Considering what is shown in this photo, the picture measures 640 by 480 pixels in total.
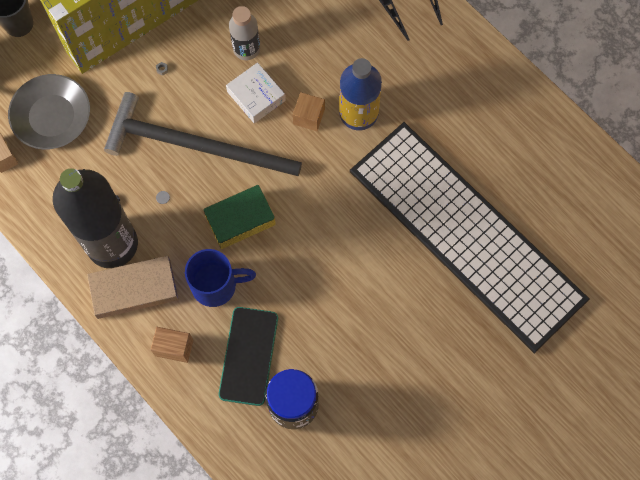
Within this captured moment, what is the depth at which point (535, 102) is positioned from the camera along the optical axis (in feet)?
6.297

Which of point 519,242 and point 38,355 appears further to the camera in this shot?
point 38,355

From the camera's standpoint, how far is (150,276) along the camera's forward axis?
1.803 metres

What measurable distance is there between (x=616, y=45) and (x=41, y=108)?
4.593ft

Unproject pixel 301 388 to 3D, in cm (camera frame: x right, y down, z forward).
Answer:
(-2.8, 22.4, 166.2)

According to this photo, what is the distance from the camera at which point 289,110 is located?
1.919 m

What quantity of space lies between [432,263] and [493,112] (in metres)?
0.296

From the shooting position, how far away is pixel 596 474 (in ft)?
5.671

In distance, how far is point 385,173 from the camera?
186.4 centimetres

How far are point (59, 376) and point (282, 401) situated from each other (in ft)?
2.934

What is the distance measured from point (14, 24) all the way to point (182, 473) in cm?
99.2

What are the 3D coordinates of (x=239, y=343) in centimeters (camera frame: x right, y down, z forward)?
(-13.1, 16.8, 178.7)

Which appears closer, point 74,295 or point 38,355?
point 74,295

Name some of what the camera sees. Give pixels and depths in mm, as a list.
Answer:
- box [132,287]: 1798 mm
- hammer [188,140]: 1876 mm

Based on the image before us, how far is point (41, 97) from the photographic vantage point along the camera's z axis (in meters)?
1.925

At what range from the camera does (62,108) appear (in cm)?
191.9

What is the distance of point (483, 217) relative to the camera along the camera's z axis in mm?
1842

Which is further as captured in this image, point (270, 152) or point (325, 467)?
point (270, 152)
